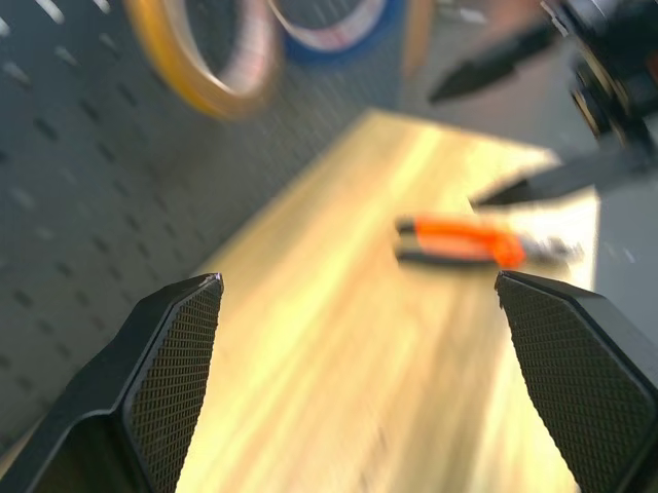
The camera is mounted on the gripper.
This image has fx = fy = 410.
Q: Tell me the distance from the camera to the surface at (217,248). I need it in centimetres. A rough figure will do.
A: 34cm
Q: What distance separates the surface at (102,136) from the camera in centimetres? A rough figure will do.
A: 21cm
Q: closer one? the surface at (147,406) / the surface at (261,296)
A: The surface at (147,406)
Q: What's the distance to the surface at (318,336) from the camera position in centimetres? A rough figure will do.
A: 29cm
